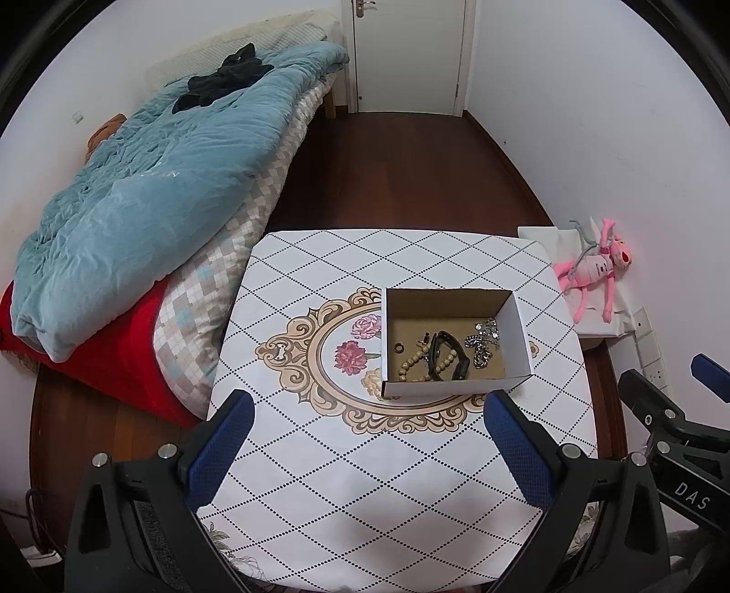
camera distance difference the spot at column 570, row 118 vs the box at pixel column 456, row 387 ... 39.9 cm
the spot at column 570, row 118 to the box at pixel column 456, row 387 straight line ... 119.2 cm
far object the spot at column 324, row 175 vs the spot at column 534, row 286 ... the spot at column 324, row 175
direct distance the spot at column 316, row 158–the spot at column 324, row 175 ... 21.8 cm
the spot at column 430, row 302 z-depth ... 36.1 cm
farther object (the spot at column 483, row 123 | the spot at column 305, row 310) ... the spot at column 483, row 123
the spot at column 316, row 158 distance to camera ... 144.1 cm
